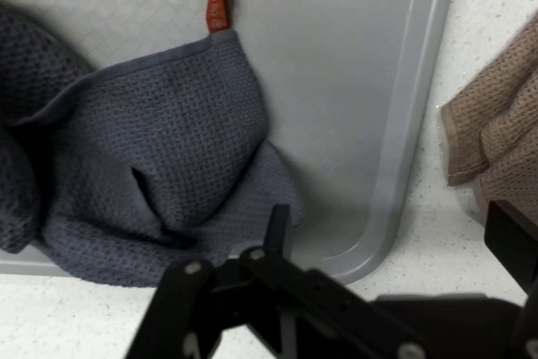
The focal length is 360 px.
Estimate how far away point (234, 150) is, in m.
0.244
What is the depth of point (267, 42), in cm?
24.6
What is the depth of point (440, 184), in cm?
29.9
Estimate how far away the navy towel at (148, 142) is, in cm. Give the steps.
Actual span ≈ 14.3 cm
Opposite edges: (147, 55), (151, 286)
Span in pixels = √((151 − 147)² + (286 − 55)²) = 231 px
Depth = focal length × actual span / span in pixels = 360 × 14.3 / 231 = 22.3 cm
